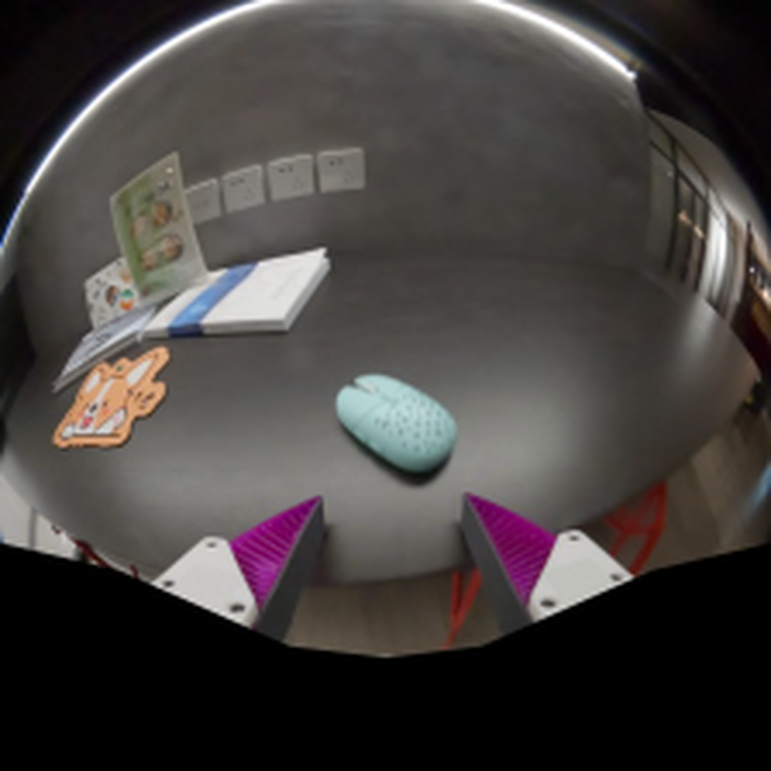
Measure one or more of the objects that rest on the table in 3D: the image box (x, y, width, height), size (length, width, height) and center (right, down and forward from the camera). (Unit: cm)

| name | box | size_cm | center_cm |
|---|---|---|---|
| light blue computer mouse | [337, 375, 121, 97] | [9.9, 5.7, 3.3] | [0.7, 2.9, 23.6] |

